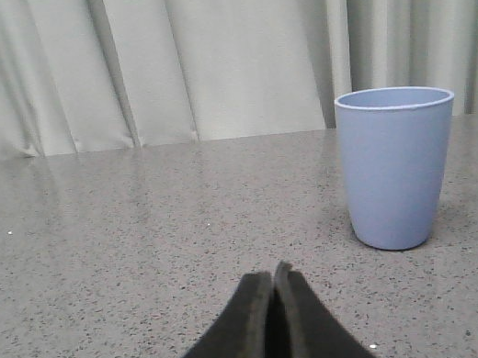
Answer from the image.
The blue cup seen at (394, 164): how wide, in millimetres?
66 mm

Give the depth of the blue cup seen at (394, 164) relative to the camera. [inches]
11.3 in

